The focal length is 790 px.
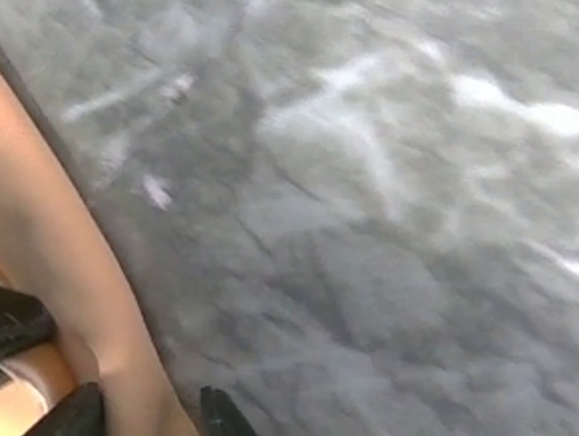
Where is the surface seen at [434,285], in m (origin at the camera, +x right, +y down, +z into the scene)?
(0.021, 0.010, 0.120)

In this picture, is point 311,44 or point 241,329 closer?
point 311,44

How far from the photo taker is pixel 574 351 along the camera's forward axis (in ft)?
0.375

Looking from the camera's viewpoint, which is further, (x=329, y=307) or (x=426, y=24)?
(x=329, y=307)

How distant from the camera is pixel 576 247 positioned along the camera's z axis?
110mm

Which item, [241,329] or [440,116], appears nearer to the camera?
[440,116]

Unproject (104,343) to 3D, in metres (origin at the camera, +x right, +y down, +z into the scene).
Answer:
(-0.035, 0.023, 0.143)

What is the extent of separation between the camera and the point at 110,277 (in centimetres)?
14.4

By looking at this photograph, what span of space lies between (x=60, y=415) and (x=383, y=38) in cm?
7.4

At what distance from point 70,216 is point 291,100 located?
0.159 feet

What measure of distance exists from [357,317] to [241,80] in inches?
1.64

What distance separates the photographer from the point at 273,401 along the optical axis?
5.59 inches

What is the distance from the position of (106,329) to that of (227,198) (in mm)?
36

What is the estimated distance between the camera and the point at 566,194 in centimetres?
10.8

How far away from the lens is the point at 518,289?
11.5cm

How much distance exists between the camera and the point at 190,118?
0.129 metres

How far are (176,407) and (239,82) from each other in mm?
64

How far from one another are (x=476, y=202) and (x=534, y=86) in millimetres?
17

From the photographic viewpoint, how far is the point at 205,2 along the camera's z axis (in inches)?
4.78

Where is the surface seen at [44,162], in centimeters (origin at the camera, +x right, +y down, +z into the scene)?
(-4.5, -1.0, 14.1)

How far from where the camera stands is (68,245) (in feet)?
0.465
